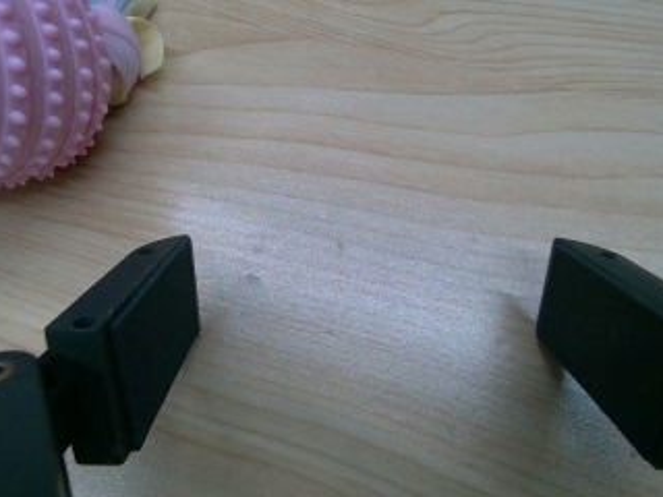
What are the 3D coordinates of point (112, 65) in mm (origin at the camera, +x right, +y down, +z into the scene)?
(-57, -48, 117)

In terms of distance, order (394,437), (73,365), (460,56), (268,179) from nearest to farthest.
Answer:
(73,365)
(394,437)
(268,179)
(460,56)

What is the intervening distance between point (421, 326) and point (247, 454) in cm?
4.5

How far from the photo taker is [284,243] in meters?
0.11

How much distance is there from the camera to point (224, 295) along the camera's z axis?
0.10 meters

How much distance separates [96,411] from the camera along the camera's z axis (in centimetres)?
6.2

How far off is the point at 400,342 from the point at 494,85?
0.09m

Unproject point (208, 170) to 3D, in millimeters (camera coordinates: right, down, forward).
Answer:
(-33, -21, 121)

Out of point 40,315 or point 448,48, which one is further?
point 448,48

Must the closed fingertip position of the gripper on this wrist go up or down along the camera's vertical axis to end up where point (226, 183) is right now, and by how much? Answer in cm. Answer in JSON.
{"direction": "up", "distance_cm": 2.4}

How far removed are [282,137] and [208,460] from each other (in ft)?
0.27

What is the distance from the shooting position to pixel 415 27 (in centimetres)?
14.7

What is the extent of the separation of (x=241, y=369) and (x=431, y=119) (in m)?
0.09

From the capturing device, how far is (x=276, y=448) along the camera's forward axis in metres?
0.09

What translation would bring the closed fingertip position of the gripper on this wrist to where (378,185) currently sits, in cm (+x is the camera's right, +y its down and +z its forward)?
(0.4, -2.3, 0.6)

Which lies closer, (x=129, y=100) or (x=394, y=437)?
(x=394, y=437)

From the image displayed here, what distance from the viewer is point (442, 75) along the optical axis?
5.38 inches

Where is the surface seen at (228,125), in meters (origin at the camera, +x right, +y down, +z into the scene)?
(-0.029, -0.035, 0.128)

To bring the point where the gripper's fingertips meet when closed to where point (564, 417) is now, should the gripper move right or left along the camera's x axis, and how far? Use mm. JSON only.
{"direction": "right", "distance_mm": 39}

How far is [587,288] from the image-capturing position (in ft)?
0.25

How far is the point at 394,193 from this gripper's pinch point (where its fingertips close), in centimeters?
2.3

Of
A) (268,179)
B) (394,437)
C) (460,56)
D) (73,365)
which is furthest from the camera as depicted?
(460,56)

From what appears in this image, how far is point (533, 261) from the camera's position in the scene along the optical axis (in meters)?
0.11

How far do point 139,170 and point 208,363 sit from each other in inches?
2.26

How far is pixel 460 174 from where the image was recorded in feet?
0.39

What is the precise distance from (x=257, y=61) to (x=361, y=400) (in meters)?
0.11
